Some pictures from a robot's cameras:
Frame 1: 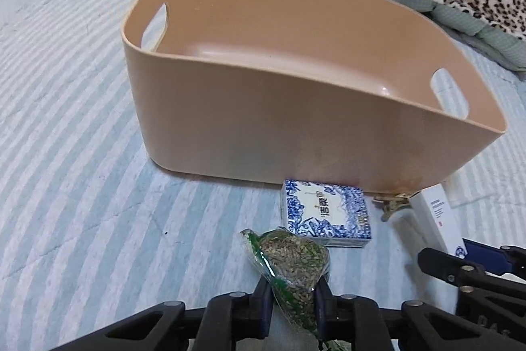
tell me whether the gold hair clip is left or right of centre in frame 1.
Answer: right
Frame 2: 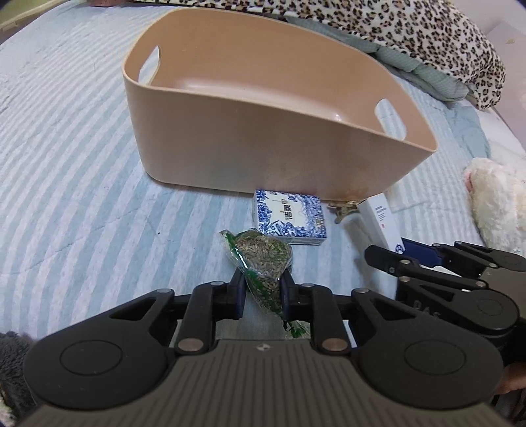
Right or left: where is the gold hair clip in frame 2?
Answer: right
